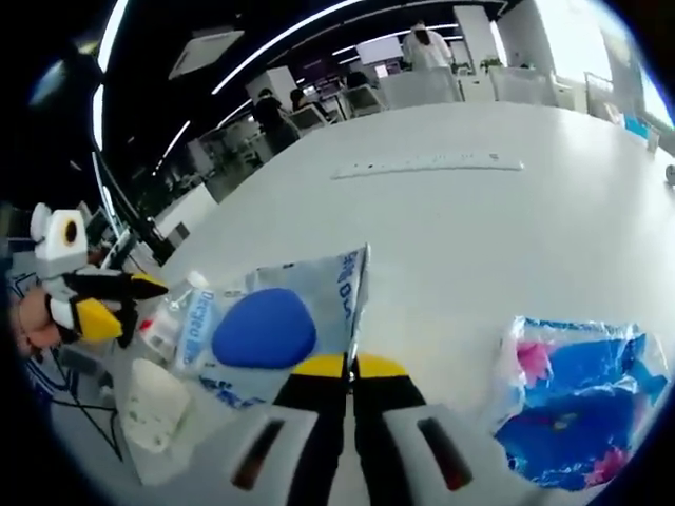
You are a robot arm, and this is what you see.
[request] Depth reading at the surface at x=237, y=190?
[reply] Close to 0.619 m.
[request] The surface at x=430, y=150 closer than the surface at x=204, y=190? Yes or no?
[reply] Yes
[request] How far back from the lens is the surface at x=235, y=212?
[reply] It's 0.458 m away.
